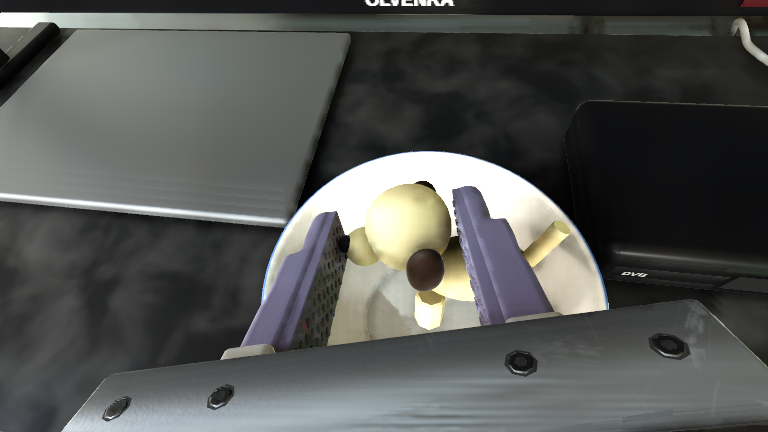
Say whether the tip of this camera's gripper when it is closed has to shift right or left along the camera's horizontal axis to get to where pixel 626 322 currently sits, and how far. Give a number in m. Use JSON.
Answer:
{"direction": "right", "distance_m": 0.032}

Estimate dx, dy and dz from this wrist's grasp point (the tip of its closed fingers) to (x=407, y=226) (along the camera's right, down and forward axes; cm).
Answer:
(0.2, 0.2, -2.8)

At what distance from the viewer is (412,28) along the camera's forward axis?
1.510ft

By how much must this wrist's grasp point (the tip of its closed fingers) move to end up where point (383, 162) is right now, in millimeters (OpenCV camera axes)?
(-6, -31, 47)

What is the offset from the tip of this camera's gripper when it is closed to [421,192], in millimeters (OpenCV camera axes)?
(8, -10, -21)

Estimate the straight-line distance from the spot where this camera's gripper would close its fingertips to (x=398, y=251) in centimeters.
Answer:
2.7

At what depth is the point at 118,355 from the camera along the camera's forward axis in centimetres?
22.3

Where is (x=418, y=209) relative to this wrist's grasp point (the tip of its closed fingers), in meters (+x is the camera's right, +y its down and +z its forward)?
(0.006, -0.004, -0.027)

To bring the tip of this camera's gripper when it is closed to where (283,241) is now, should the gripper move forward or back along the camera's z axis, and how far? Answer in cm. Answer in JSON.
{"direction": "forward", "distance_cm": 2.5}

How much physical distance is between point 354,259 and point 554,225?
0.076 meters

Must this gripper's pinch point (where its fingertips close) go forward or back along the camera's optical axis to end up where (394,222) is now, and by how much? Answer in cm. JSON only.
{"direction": "back", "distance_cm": 2.7}

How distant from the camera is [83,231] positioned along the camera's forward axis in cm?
27.4

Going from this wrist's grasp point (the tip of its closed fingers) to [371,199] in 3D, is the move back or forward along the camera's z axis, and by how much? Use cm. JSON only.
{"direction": "forward", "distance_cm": 6.1}

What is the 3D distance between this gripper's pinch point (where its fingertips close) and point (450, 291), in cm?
3.6

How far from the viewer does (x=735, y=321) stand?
0.205m

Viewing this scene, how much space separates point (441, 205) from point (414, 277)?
0.091ft

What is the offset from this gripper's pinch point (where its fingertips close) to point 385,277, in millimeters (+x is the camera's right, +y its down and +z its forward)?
(-5, 37, 74)

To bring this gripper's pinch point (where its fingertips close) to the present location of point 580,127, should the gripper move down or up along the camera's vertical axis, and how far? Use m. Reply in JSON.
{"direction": "up", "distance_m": 0.061}

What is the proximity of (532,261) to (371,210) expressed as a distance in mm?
69

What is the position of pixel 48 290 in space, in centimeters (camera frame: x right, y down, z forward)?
(-23.1, 5.1, 25.0)
